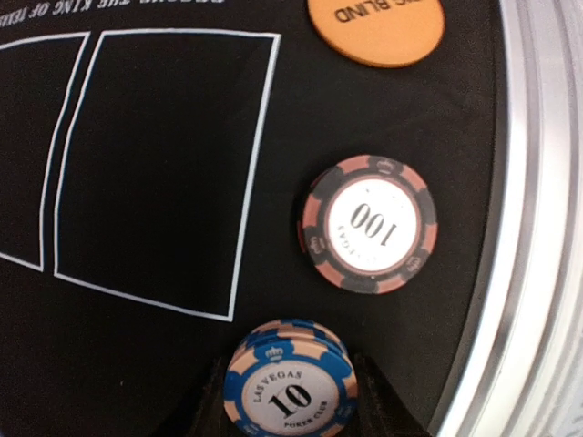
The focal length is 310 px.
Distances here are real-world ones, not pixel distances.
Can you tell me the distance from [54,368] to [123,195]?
0.272 ft

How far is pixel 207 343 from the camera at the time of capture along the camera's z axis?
3.68 inches

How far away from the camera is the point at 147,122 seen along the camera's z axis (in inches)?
3.61

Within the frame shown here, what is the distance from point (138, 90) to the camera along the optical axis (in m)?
0.091

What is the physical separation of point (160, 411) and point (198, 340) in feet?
0.123

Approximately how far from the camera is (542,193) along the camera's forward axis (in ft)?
0.311

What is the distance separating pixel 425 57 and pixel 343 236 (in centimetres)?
7.0

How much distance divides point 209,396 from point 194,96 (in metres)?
0.089

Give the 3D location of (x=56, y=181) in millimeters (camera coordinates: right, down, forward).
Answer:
(-86, -12, 92)

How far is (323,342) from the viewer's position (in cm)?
8.0

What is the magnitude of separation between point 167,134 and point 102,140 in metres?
0.025

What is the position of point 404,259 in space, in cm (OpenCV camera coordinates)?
(3.3, 1.3, 8.4)

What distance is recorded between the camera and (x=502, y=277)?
9.5cm

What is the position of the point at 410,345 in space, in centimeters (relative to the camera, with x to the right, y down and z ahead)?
(4.1, 4.4, 9.4)

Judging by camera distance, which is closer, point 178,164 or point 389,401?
point 389,401

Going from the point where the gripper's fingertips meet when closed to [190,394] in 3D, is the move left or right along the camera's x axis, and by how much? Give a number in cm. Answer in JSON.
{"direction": "left", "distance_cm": 2.6}

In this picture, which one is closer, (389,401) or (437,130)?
(389,401)

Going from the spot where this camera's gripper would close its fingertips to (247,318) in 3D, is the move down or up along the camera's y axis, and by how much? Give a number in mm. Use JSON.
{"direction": "up", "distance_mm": 19}

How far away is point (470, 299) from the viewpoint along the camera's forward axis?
95 millimetres

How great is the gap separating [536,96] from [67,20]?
0.199 metres

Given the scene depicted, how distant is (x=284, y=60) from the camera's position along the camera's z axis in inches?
3.62

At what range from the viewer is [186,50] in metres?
0.091

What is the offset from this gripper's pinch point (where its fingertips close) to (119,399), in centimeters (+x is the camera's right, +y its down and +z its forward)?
(-6.6, 2.0, 0.0)

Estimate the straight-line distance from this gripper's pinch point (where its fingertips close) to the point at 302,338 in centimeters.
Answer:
2.5
